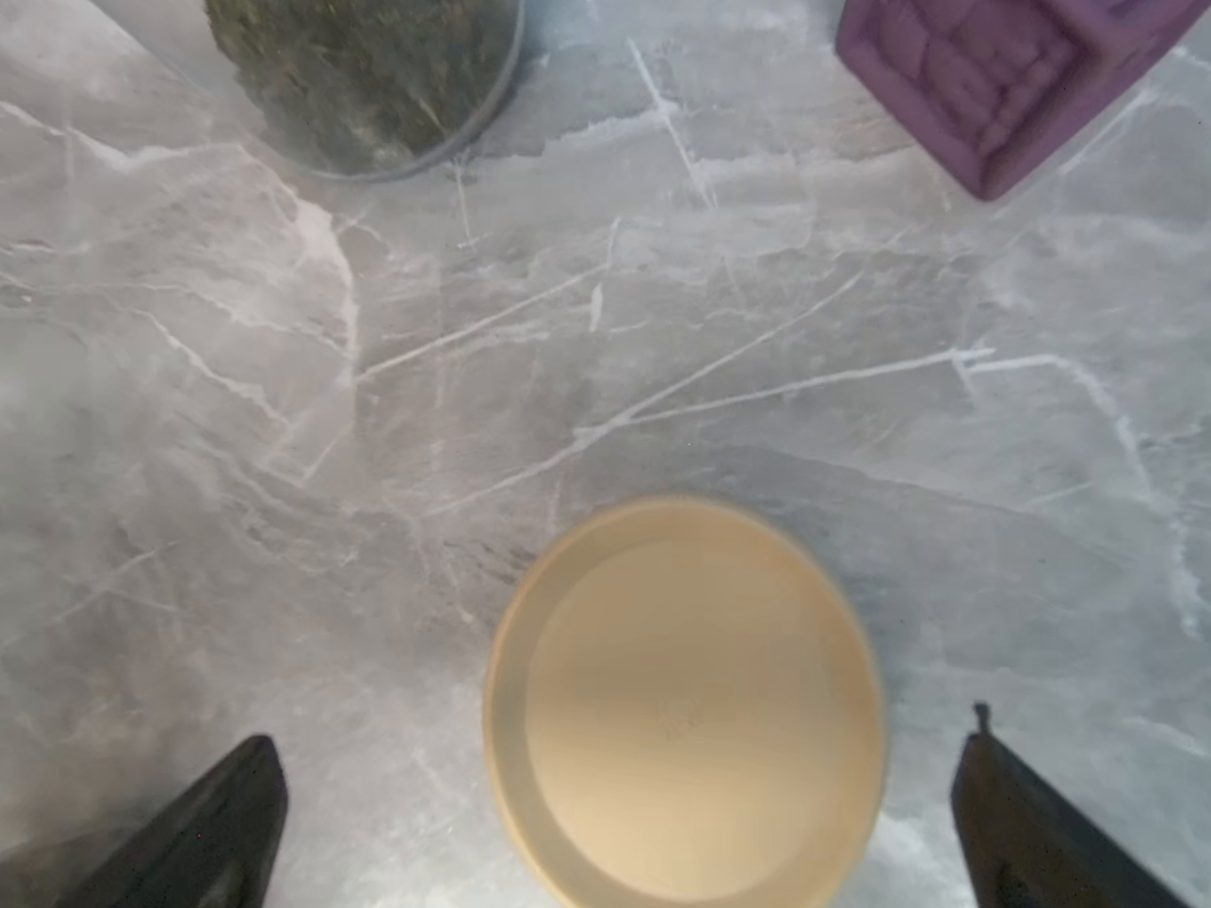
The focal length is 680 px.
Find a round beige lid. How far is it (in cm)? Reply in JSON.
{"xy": [683, 688], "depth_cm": 13.9}
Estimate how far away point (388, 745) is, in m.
0.161
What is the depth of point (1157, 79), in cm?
16.5
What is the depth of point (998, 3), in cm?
12.6
